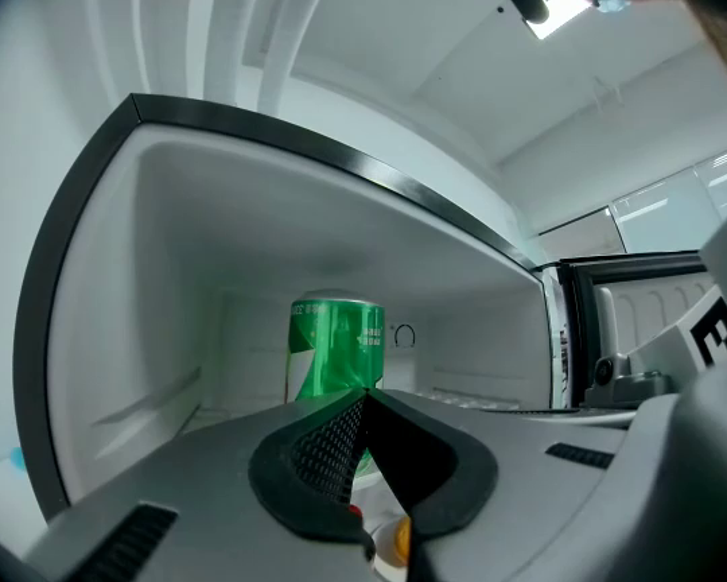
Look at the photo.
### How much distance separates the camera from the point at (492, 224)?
131.8 centimeters

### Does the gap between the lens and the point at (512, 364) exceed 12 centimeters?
Yes

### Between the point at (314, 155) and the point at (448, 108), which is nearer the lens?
The point at (314, 155)

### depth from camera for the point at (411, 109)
142.8 centimeters

